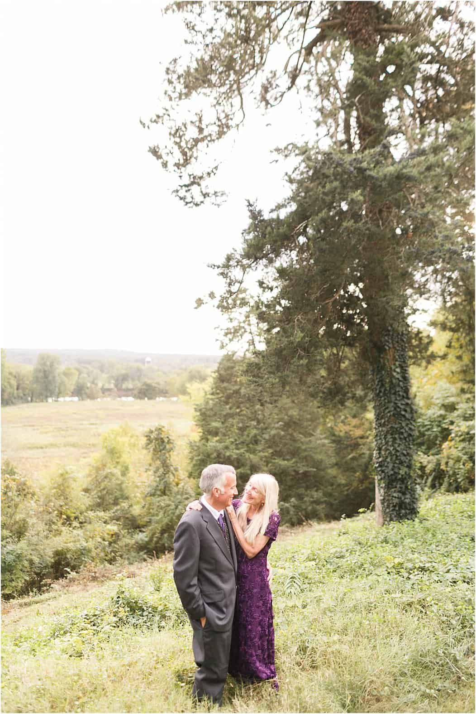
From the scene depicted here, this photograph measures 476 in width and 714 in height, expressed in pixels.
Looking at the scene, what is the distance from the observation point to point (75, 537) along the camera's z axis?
12.0 m

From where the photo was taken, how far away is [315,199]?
7609mm

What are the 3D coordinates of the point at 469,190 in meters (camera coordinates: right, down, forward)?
(4.21, -3.03, 8.79)

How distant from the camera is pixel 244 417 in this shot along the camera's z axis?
16.1 m

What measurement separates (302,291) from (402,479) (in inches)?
157

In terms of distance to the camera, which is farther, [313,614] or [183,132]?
[183,132]

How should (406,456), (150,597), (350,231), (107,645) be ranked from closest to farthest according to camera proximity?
(107,645)
(150,597)
(350,231)
(406,456)

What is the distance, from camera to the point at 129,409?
2155cm

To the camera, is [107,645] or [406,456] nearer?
[107,645]

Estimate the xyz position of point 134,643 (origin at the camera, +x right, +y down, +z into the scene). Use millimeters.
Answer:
(-923, 2539, 4297)

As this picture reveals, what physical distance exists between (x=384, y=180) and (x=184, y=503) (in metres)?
10.5

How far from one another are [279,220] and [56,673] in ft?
22.5

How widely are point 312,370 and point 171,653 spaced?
5.33 meters

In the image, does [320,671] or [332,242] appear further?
[332,242]

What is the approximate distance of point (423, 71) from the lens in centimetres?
855

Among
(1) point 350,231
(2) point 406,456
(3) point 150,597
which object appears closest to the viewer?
(3) point 150,597

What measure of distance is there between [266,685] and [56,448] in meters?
16.8

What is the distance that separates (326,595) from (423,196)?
5915mm

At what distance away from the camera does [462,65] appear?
27.3 feet

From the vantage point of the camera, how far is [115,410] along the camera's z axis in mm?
21266

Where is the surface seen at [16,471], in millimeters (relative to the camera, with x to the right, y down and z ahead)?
(-6390, 3289, 13922)

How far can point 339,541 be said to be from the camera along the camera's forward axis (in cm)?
797

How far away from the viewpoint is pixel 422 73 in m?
8.55
